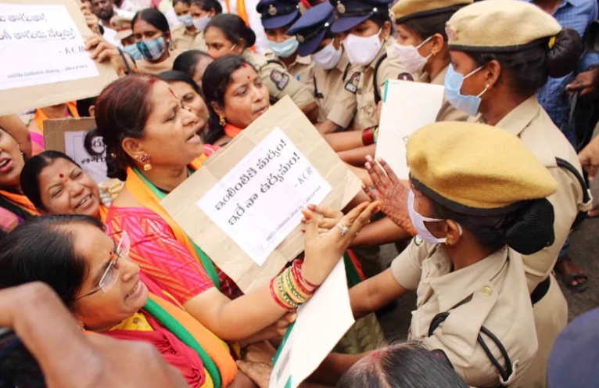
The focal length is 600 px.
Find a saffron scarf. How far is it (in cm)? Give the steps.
Location: (153, 205)
Edges: (130, 167), (219, 289)
Size in the image = √((219 - 130)² + (289 - 167)²) = 151 px
Physical size ≈ 31.7 cm
Depth = focal length × physical size / size in the image = 600 × 31.7 / 151 = 126.0 cm
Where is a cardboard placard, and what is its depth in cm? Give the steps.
Location: (231, 163)
Edges: (202, 249), (319, 133)
Size in the image = √((319 - 202)² + (249 - 133)²) = 165 px
Physical size ≈ 33.8 cm
Depth = focal length × physical size / size in the image = 600 × 33.8 / 165 = 122.9 cm
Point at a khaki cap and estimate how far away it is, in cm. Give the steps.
Location: (475, 168)
Edges: (407, 152), (557, 187)
Size in the image = √((557 - 407)² + (187 - 152)²) = 154 px
Physical size ≈ 25.8 cm
Depth = focal length × physical size / size in the image = 600 × 25.8 / 154 = 100.5 cm
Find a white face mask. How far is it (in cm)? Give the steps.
Location: (421, 224)
Edges: (407, 195), (443, 243)
Size in the image = √((443 - 407)² + (243 - 195)²) = 60 px
Physical size ≈ 11.3 cm
Depth = focal length × physical size / size in the image = 600 × 11.3 / 60 = 113.0 cm
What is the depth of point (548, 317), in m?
1.33
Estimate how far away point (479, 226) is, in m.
1.03
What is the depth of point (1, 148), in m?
1.59
